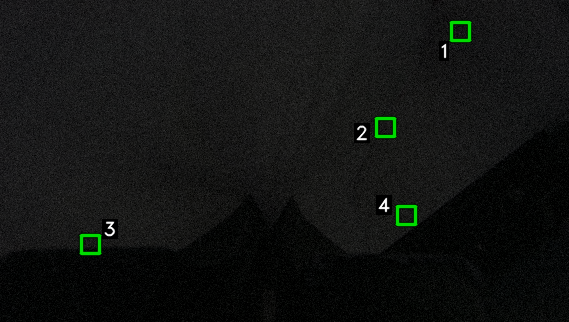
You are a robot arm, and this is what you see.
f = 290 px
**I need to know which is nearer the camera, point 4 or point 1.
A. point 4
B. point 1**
A. point 4

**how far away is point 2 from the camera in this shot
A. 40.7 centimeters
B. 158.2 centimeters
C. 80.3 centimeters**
A. 40.7 centimeters

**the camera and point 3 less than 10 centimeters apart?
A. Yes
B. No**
B. No

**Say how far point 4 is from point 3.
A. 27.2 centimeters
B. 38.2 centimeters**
B. 38.2 centimeters

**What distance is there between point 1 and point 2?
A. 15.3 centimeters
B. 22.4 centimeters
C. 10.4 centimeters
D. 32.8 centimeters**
B. 22.4 centimeters

